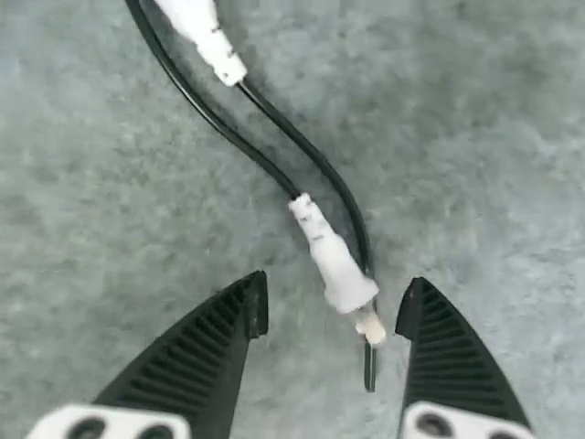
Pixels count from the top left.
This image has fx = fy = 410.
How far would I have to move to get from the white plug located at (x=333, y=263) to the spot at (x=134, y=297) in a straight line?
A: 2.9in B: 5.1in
A: 2.9in
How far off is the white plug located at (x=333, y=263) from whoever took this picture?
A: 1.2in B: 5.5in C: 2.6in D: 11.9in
B: 5.5in
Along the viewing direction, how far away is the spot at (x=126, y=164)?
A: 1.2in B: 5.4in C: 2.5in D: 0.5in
B: 5.4in
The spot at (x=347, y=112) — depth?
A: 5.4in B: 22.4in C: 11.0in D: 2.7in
A: 5.4in
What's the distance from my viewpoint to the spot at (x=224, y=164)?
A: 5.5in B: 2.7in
A: 5.5in
